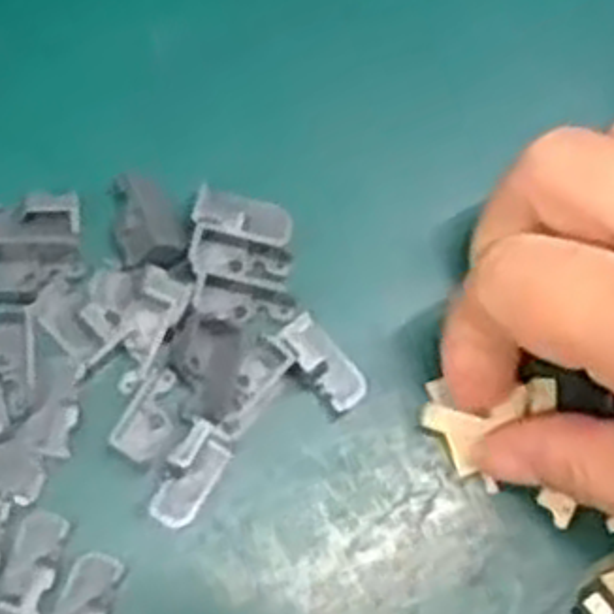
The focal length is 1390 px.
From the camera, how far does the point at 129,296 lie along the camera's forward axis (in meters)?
0.291

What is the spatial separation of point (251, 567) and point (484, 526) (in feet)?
0.162

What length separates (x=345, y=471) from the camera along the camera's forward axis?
29.1 centimetres

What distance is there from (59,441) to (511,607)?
0.098 m

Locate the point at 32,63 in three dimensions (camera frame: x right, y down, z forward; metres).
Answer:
(-0.061, -0.055, 0.308)

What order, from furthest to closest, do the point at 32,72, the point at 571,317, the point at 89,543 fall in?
1. the point at 32,72
2. the point at 89,543
3. the point at 571,317

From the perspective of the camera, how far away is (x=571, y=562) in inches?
11.40

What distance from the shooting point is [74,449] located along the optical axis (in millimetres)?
282

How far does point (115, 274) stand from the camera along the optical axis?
0.293m

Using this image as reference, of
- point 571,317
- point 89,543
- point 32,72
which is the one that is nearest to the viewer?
point 571,317

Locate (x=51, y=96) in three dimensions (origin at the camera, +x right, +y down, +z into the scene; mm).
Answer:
(-57, -47, 308)

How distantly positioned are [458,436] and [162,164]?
88 millimetres

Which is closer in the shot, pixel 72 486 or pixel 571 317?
pixel 571 317

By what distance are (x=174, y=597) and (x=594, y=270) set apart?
0.107 metres

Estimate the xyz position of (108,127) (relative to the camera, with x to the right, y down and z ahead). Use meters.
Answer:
(-0.044, -0.040, 0.308)

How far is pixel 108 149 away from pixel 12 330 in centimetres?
4.9

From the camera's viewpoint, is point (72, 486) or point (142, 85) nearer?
point (72, 486)

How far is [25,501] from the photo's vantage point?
10.99 inches

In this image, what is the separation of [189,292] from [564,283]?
7.9 centimetres

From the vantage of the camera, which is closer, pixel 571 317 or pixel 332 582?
pixel 571 317

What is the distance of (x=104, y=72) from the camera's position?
12.22 inches

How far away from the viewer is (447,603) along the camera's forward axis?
0.286 meters

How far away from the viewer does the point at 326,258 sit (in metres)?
0.307
